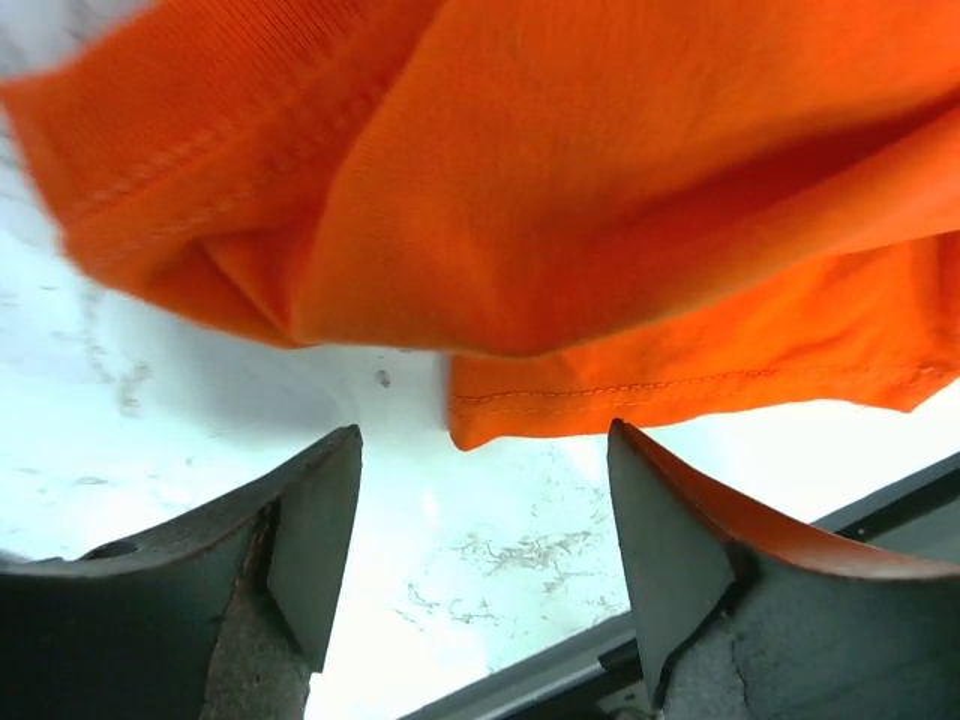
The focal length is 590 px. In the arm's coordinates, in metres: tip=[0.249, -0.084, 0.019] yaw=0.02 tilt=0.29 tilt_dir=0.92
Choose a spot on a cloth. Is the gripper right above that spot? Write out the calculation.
Cloth: at (654, 210)
Spot straight below the gripper: (476, 411)
Error right in the picture ≈ 0.016 m
Error up in the picture ≈ 0.076 m
Picture right, in the arm's axes = (cos(yaw), sin(yaw)) = (cos(0.02), sin(0.02)) = (1.000, 0.020)
Picture up, in the arm's axes = (-sin(yaw), cos(yaw)) = (-0.020, 1.000)
Move = error right × picture right + error up × picture up = 0.016 × (1.000, 0.020) + 0.076 × (-0.020, 1.000) = (0.014, 0.076) m
Goal = tip + move = (0.249, -0.084) + (0.014, 0.076) = (0.263, -0.008) m
Length of the move = √(0.014² + 0.076²) = 0.077 m
Lined up (within 0.02 m)? 0.077 ≥ 0.02, so no
